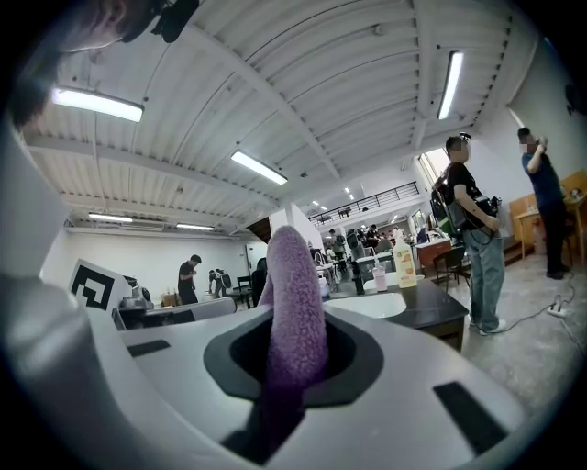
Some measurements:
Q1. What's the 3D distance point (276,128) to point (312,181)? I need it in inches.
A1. 70.3

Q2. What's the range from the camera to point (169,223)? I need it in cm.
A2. 337.3

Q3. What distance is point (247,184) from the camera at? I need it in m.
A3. 2.986

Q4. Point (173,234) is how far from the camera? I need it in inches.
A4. 149.2

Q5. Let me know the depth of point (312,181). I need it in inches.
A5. 132.7

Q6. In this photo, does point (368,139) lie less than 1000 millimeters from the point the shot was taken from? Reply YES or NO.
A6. NO

